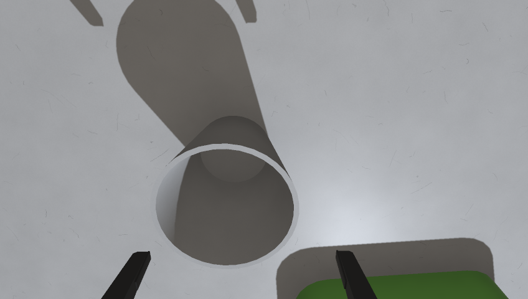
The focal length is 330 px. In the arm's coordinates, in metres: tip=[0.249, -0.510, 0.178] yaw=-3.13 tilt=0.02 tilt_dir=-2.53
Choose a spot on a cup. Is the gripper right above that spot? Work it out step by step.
Cup: at (226, 197)
Going straight down, the gripper lands at: (248, 158)
Gap right in the picture ≈ -0.016 m
Gap up in the picture ≈ -0.023 m
Picture right, in the arm's axes = (cos(yaw), sin(yaw)) = (cos(-3.13), sin(-3.13)) = (-1.000, -0.012)
Picture up, in the arm's axes = (-sin(yaw), cos(yaw)) = (0.012, -1.000)
Move = gap right * picture right + gap up * picture up = -0.016 * (-1.000, -0.012) + (-0.023) * (0.012, -1.000) = (0.016, 0.023) m
Goal = tip + move = (0.249, -0.510) + (0.016, 0.023) = (0.265, -0.487) m
Length of the move = sqrt(0.016^2 + 0.023^2) = 0.028 m
Lined up (within 0.02 m)? 0.028 >= 0.02, so no
